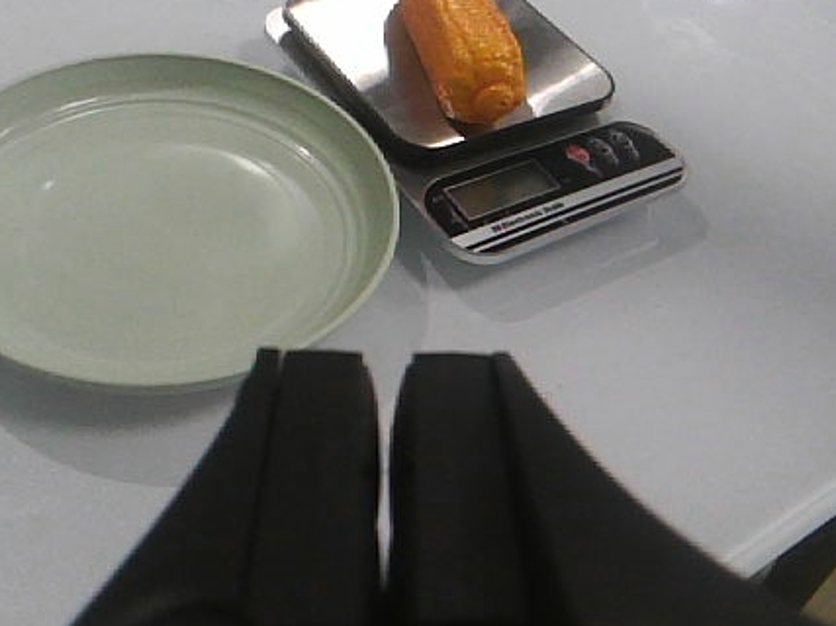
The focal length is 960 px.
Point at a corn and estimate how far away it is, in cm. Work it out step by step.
Position in the image: (464, 42)
Opposite edges: (414, 46), (498, 9)
Size in pixels = sqrt((498 - 414)^2 + (46 - 9)^2) = 92 px
Physical size: about 4.4 cm
Depth = focal length * physical size / size in pixels = 960 * 4.4 / 92 = 45.9 cm
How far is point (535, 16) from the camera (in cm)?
53.4
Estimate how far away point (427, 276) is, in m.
0.430
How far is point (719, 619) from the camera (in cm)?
6.8
